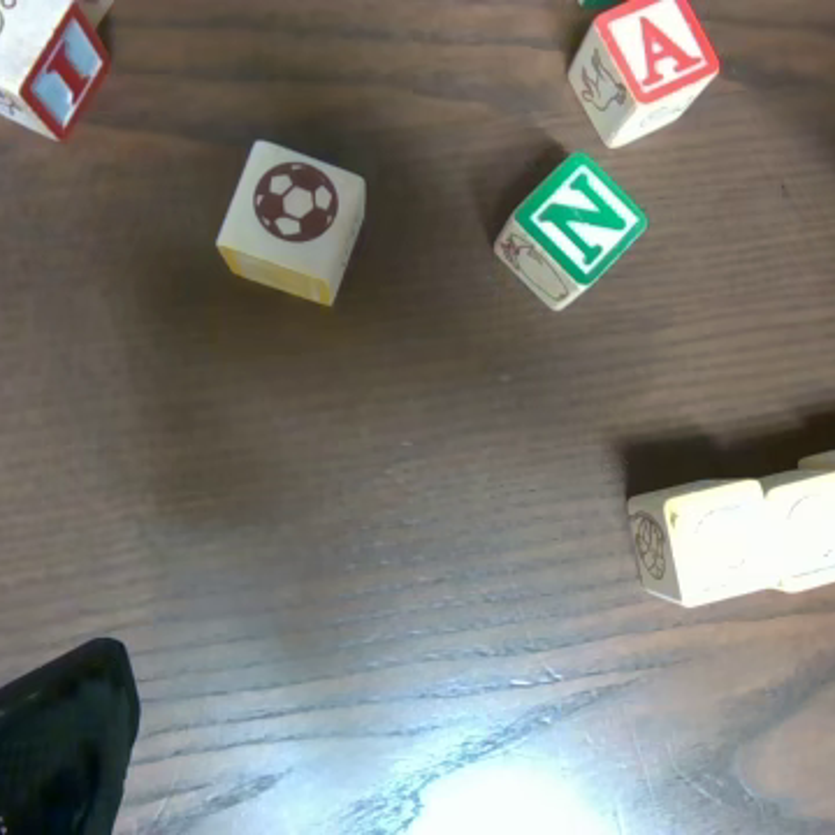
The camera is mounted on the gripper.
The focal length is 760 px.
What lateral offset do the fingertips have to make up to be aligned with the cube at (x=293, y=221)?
left: 51 mm
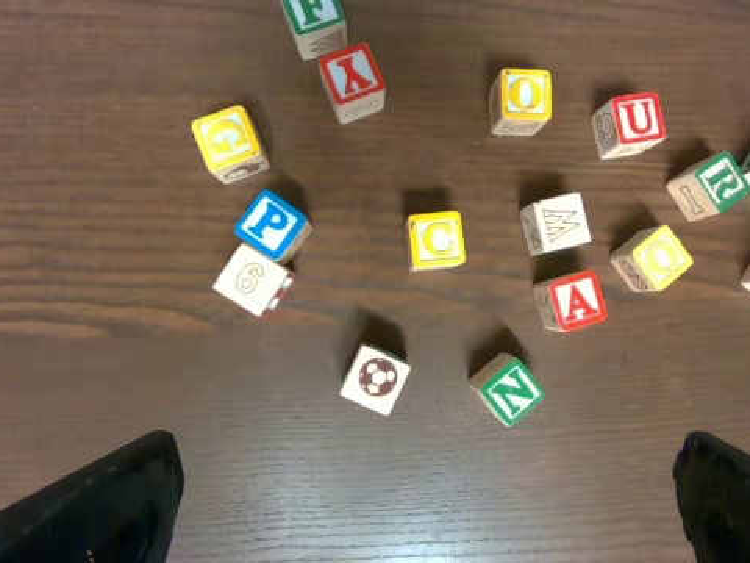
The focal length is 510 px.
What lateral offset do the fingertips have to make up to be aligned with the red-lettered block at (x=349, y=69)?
left: 42 mm
